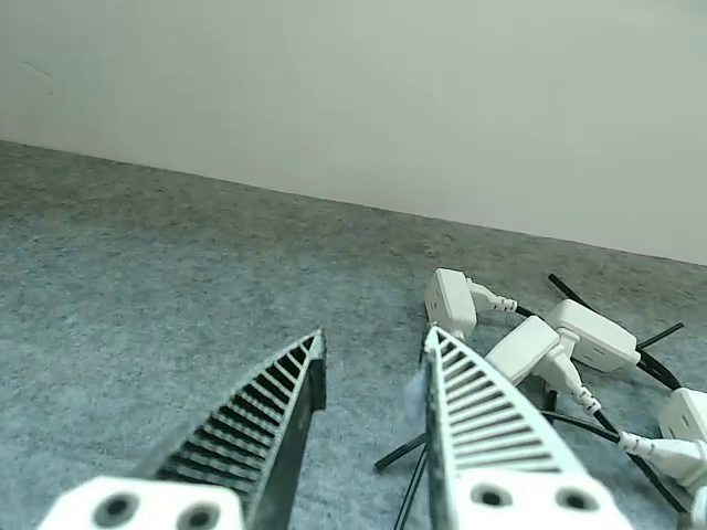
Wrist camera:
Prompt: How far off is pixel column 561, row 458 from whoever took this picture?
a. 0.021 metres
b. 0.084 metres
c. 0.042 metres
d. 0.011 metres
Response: b. 0.084 metres

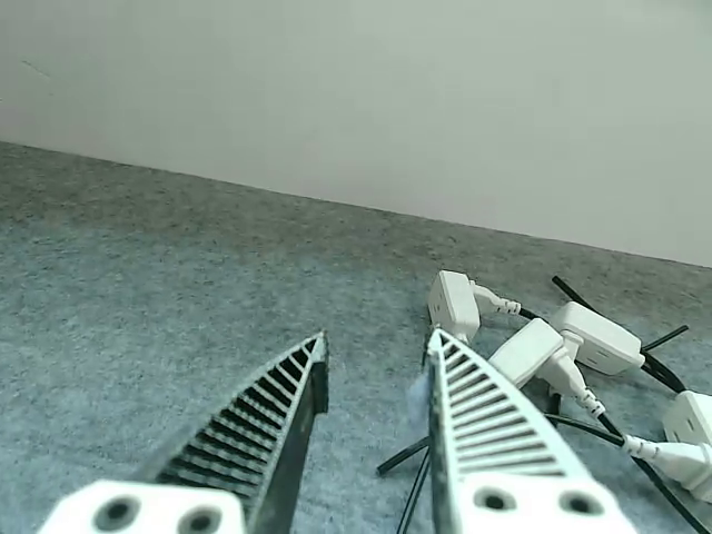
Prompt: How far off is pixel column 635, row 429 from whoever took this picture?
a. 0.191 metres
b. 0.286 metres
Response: b. 0.286 metres

